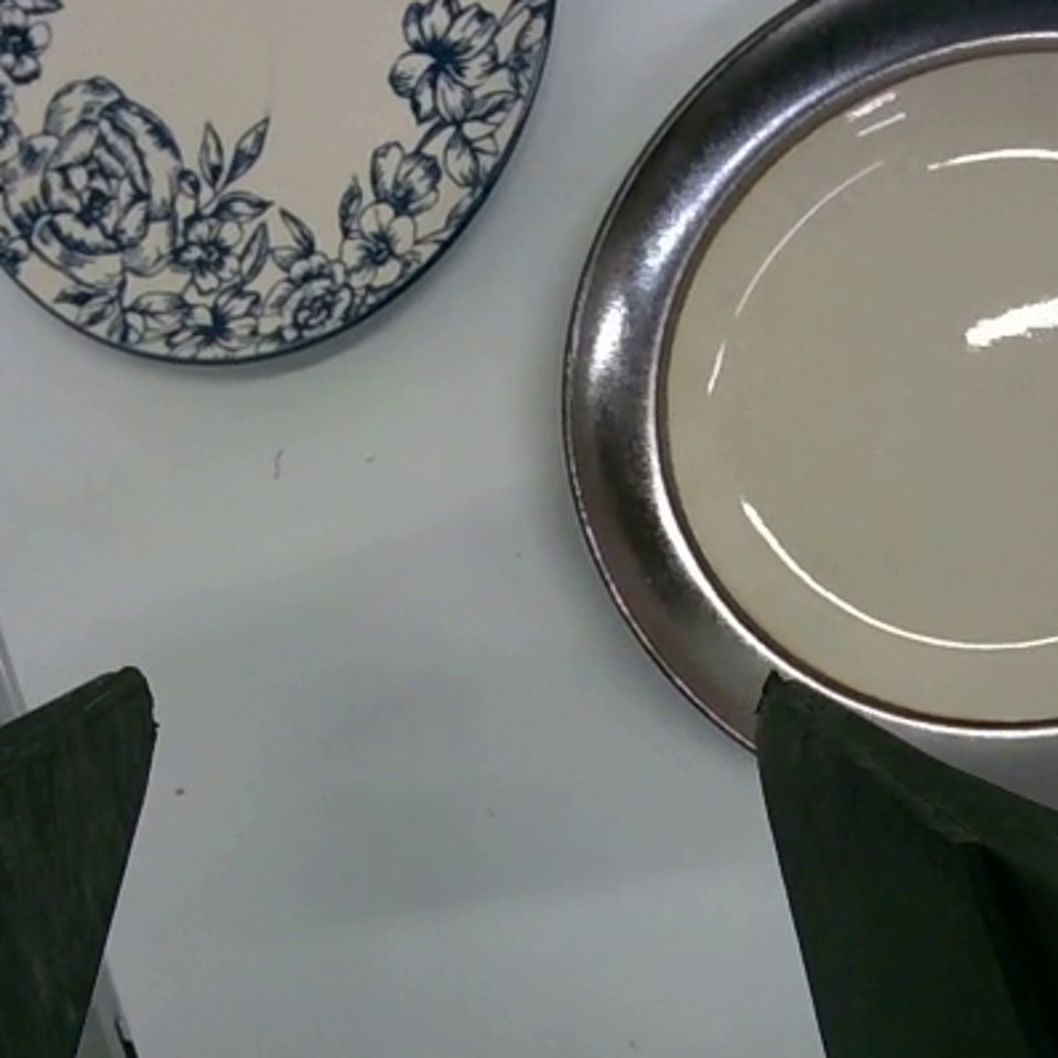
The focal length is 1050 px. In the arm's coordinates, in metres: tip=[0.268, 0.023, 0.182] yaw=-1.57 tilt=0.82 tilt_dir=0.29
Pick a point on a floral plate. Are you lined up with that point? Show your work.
Floral plate: pixel (345, 78)
Where the gripper would land if it went straight down: (630, 590)
Offset right in the image ≈ -0.090 m
Offset up in the image ≈ 0.153 m
Image right, in the arm's axes = (cos(yaw), sin(yaw)) = (cos(-1.57), sin(-1.57)) = (0.001, -1.000)
Image up, in the arm's axes = (-sin(yaw), cos(yaw)) = (1.000, 0.001)
Move = offset right · image right + offset up · image up = -0.090 · (0.001, -1.000) + 0.153 · (1.000, 0.001) = (0.153, 0.090) m
New position = tip + move = (0.268, 0.023) + (0.153, 0.090) = (0.421, 0.113) m
Distance to move = √(0.153² + 0.090²) = 0.178 m
Lined up (within 0.02 m)? 0.178 ≥ 0.02, so no
